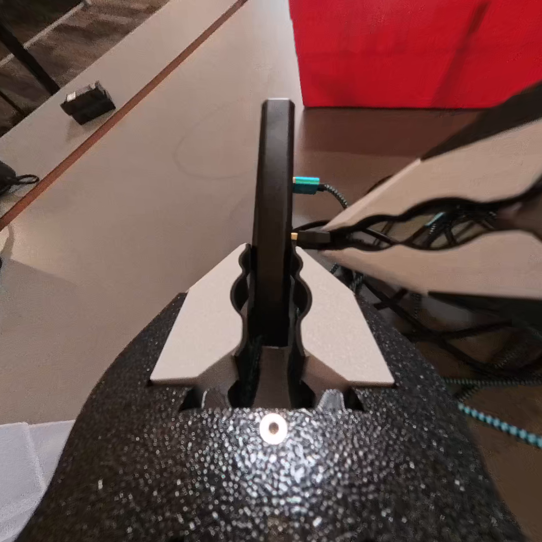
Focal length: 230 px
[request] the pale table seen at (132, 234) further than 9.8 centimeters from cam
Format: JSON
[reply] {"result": true}
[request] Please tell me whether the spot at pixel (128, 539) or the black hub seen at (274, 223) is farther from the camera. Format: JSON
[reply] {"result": "black hub seen at (274, 223)"}
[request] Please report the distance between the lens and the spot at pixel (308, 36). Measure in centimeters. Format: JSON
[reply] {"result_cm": 19.9}
